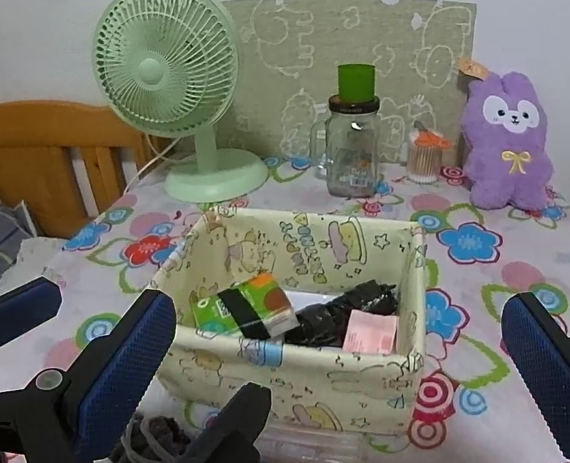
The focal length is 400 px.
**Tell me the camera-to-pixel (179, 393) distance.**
0.301m

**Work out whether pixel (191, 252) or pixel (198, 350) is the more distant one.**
Pixel (191, 252)

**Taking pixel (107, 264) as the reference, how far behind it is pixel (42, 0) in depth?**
0.192m

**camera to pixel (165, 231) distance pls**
0.539m

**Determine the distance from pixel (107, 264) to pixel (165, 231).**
0.096m

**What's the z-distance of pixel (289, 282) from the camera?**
0.391m

